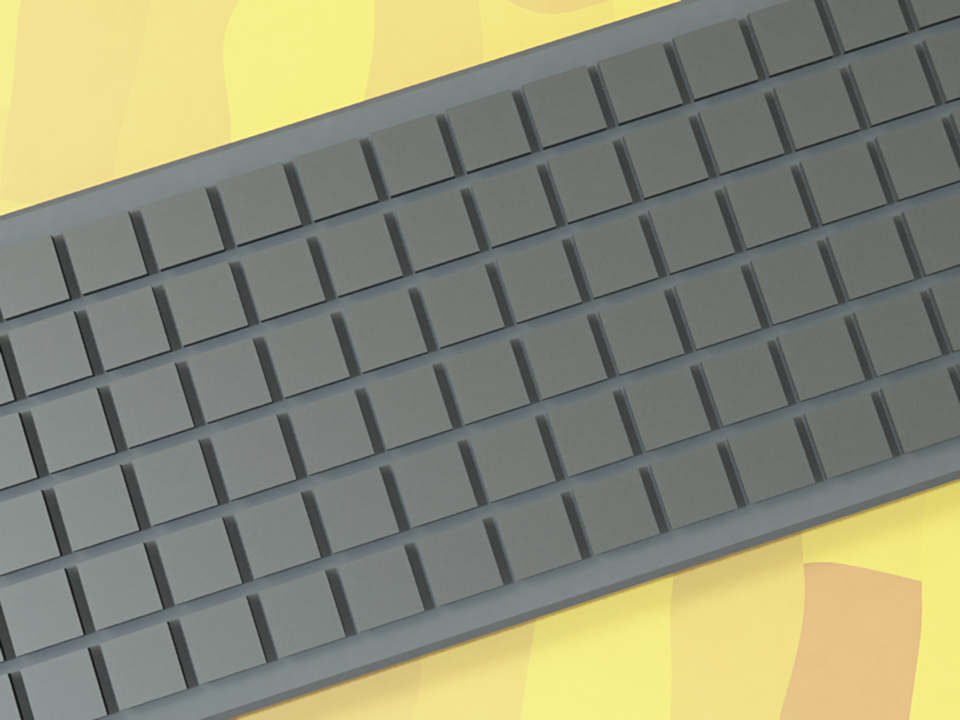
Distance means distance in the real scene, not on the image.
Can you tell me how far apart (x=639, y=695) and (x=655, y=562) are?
3.4 cm

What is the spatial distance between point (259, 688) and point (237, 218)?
110 millimetres

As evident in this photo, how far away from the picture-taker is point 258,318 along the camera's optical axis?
0.450 meters

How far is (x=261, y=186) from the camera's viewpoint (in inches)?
17.77

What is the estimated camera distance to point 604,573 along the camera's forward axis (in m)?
0.442

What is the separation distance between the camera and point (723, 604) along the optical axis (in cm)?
45.5

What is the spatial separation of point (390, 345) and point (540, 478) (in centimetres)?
4.7

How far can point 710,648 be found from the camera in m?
0.454

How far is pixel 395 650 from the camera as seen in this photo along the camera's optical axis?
44.0 centimetres

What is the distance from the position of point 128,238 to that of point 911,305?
185mm

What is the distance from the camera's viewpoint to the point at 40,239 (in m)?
0.450

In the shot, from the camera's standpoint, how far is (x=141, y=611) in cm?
43.8

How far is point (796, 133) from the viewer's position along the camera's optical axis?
1.486 ft

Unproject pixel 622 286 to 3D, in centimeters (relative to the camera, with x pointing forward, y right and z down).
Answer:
(44.8, 3.3, -1.7)

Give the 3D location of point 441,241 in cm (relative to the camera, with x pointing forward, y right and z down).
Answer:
(45.0, -0.9, -2.8)

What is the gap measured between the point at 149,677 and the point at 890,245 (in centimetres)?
19.9

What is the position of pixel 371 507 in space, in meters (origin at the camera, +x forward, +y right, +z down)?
(0.441, -0.025, 0.034)

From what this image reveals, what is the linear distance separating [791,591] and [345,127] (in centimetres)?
15.4
